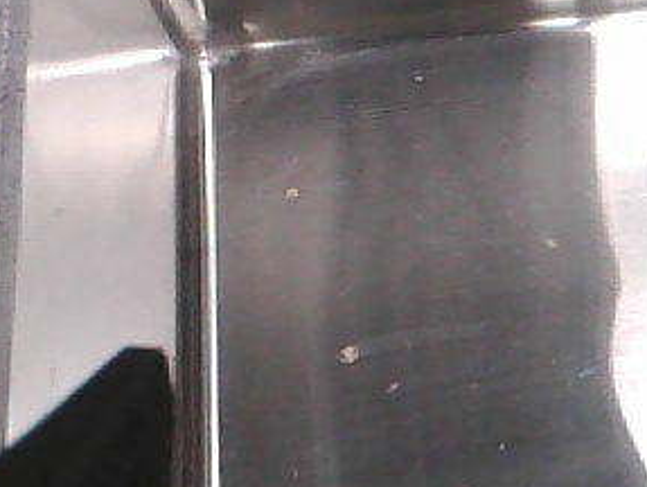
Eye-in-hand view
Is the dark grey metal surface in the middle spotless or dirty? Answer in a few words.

Dirty, with small pale specks

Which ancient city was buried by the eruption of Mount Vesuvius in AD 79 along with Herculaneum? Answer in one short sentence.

The Roman city of Pompeii was buried.

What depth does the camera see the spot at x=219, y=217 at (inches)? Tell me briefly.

About 17.6 inches from the camera.

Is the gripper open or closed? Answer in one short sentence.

I can't tell, because only a dark shape that may be part of the gripper is in view at the lower left.

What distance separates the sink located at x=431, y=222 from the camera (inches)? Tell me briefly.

Roughly 17.8 inches from the viewpoint.

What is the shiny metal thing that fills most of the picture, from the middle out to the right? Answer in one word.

Sink

